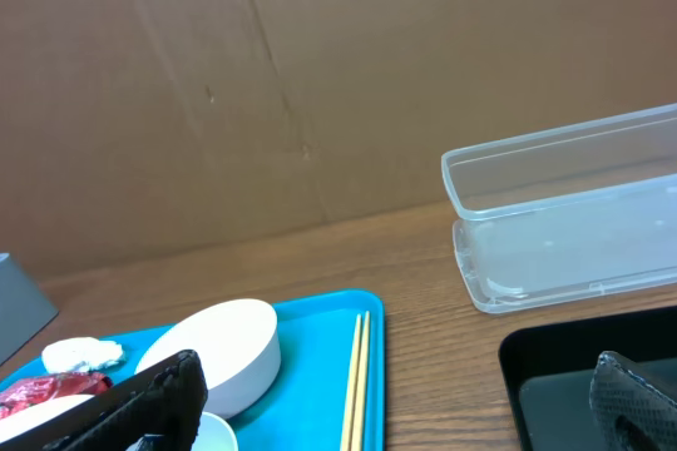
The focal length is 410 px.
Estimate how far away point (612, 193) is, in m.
0.324
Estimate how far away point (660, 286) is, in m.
0.363
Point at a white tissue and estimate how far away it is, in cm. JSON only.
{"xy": [83, 355], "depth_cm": 41.7}
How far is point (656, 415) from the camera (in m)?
0.072
